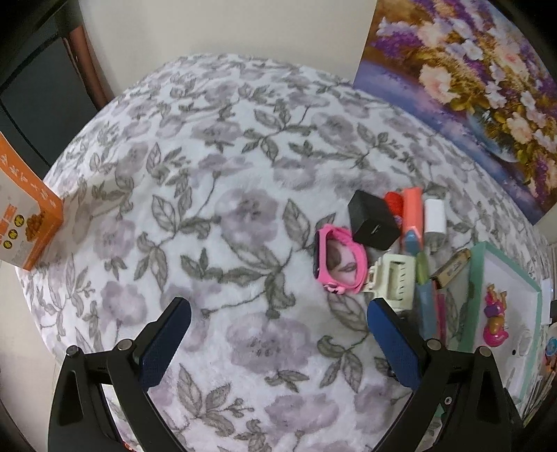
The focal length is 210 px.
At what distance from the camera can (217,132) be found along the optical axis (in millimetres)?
260

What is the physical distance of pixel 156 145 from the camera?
25.0 cm

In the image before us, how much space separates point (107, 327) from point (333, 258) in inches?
10.02

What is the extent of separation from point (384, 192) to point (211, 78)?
39.0cm

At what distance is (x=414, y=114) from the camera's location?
0.998 feet

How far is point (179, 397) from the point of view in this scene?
146 mm

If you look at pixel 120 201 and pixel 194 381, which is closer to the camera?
pixel 194 381

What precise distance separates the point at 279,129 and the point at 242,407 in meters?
0.328

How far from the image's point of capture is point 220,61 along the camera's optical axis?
1.198 ft

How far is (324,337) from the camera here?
0.577 ft

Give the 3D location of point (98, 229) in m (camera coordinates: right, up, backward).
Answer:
(-0.230, 0.012, -0.203)

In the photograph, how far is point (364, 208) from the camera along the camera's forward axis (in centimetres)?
18.1

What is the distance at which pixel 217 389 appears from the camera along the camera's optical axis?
153 mm

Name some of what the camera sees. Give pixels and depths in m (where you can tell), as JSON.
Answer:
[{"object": "pink watch", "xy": [339, 260], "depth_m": 0.202}, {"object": "orange box", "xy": [24, 215]}]

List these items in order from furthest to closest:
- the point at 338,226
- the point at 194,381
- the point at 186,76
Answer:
1. the point at 186,76
2. the point at 338,226
3. the point at 194,381

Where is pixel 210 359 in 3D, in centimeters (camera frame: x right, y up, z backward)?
(-6.0, -10.8, -16.4)

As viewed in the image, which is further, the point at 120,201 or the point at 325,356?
the point at 120,201

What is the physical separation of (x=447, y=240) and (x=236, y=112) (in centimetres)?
34.9
